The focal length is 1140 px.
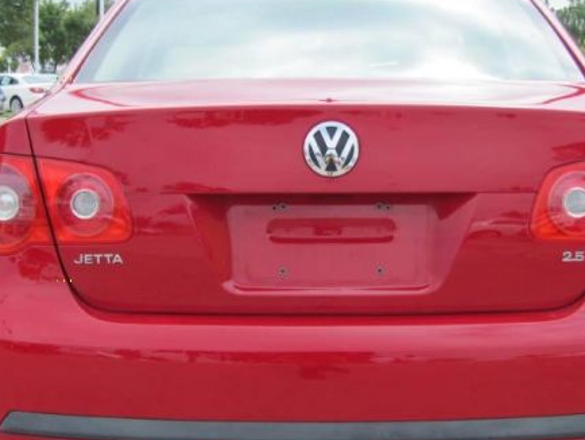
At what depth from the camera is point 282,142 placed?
267cm

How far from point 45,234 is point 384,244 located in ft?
2.71

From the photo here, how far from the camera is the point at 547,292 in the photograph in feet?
8.89

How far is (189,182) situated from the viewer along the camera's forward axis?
2.69 m

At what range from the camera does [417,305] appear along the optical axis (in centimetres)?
268

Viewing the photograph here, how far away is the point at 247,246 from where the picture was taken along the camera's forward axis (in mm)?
2718

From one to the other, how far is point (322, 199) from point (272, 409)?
503mm

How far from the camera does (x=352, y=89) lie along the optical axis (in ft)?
9.44

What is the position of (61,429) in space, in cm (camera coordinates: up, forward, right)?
(-49, 269, -54)

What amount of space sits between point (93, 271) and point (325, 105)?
0.68 m

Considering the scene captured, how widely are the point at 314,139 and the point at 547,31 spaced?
4.50ft

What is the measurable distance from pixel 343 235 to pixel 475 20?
4.20 feet

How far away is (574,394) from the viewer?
2641 millimetres

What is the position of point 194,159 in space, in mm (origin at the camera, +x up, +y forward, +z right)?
(142, 2693, -230)

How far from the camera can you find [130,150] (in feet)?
8.97

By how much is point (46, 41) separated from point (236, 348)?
74425mm

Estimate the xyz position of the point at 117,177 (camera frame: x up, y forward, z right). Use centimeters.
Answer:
(10, 274, -42)

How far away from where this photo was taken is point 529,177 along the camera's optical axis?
8.87 ft
